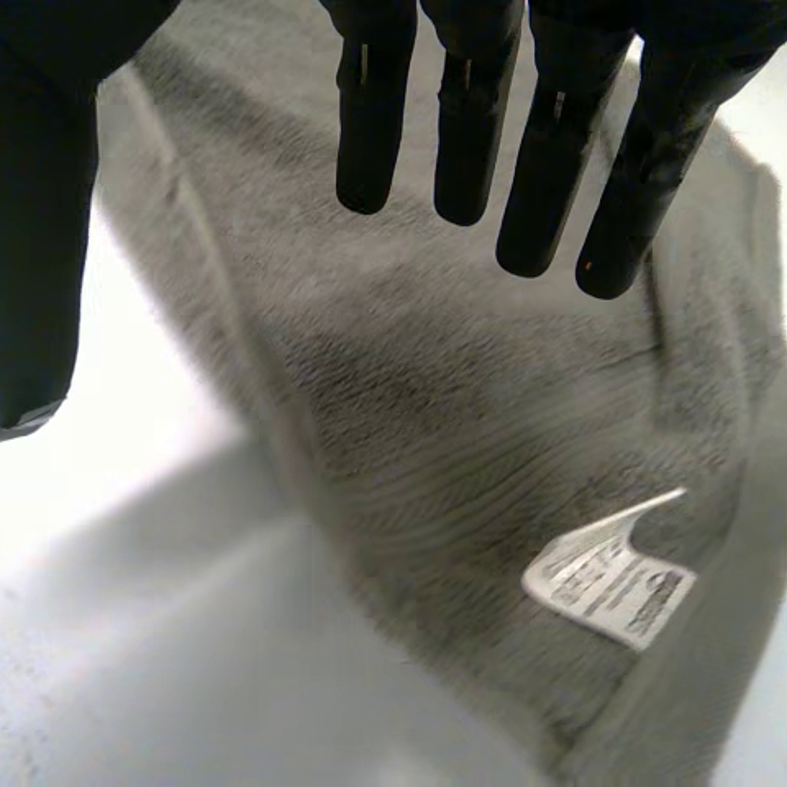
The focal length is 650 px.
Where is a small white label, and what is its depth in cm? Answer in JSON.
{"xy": [591, 577], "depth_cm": 18.7}
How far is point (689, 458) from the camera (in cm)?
22.4
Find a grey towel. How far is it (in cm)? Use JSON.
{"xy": [456, 410], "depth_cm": 21.3}
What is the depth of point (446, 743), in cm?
15.2
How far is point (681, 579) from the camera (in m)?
0.194
